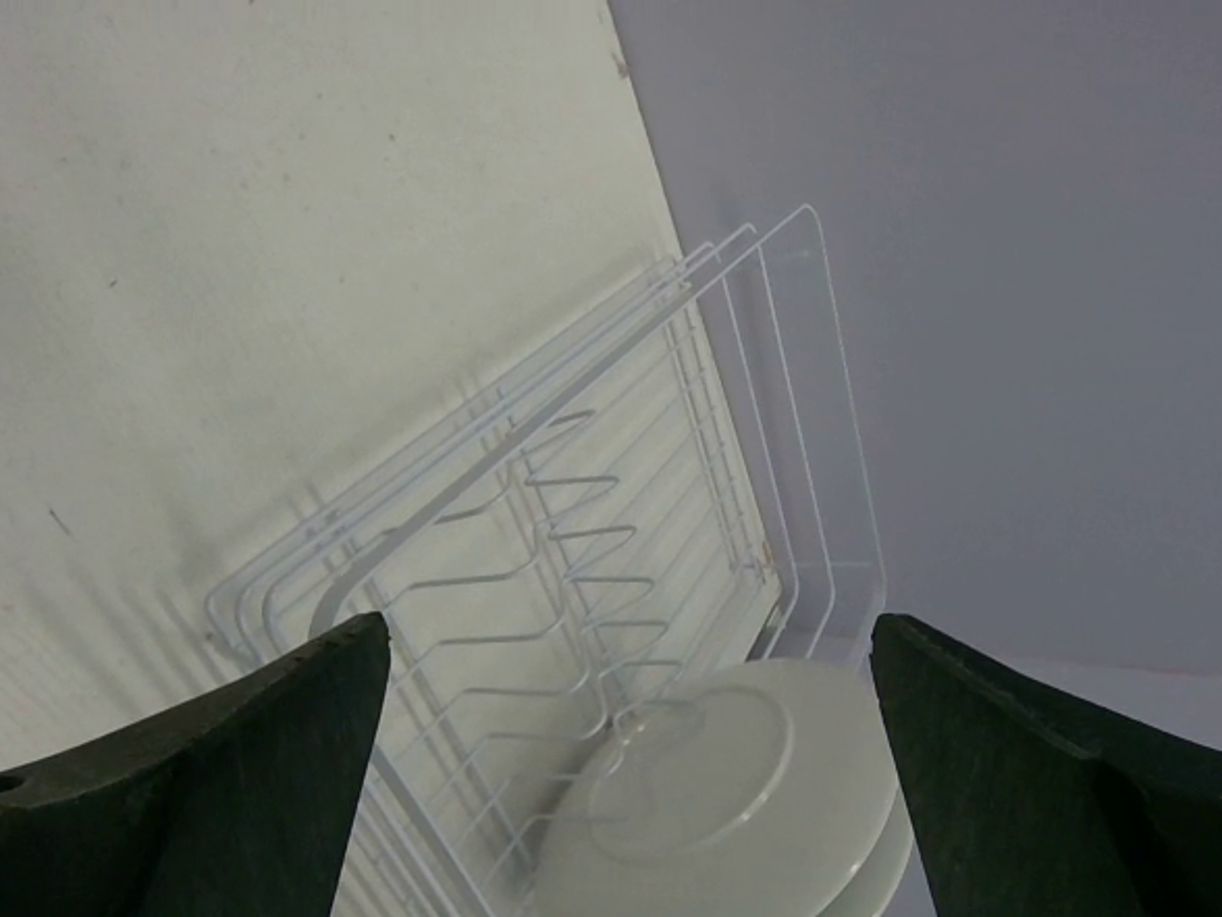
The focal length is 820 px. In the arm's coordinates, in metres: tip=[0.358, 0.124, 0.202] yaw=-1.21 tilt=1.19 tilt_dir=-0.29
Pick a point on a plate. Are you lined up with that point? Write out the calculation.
Plate: at (720, 822)
Spot straight below the gripper: (87, 576)
Error right in the image ≈ 0.183 m
Error up in the image ≈ -0.114 m
Image right, in the arm's axes = (cos(yaw), sin(yaw)) = (cos(-1.21), sin(-1.21)) = (0.353, -0.936)
Image up, in the arm's axes = (-sin(yaw), cos(yaw)) = (0.936, 0.353)
Move = error right × image right + error up × image up = 0.183 × (0.353, -0.936) + (-0.114) × (0.936, 0.353) = (-0.042, -0.212) m
New position = tip + move = (0.358, 0.124) + (-0.042, -0.212) = (0.316, -0.088) m
Distance to move = √((-0.042)² + (-0.212)²) = 0.216 m
Lined up (within 0.02 m)? 0.216 ≥ 0.02, so no
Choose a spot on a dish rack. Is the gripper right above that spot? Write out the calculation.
Dish rack: at (614, 529)
Spot straight below the gripper: (87, 576)
Error right in the image ≈ 0.297 m
Error up in the image ≈ 0.005 m
Image right, in the arm's axes = (cos(yaw), sin(yaw)) = (cos(-1.21), sin(-1.21)) = (0.353, -0.936)
Image up, in the arm's axes = (-sin(yaw), cos(yaw)) = (0.936, 0.353)
Move = error right × image right + error up × image up = 0.297 × (0.353, -0.936) + 0.005 × (0.936, 0.353) = (0.110, -0.276) m
New position = tip + move = (0.358, 0.124) + (0.110, -0.276) = (0.468, -0.152) m
Distance to move = √(0.110² + (-0.276)²) = 0.297 m
Lined up (within 0.02 m)? 0.297 ≥ 0.02, so no
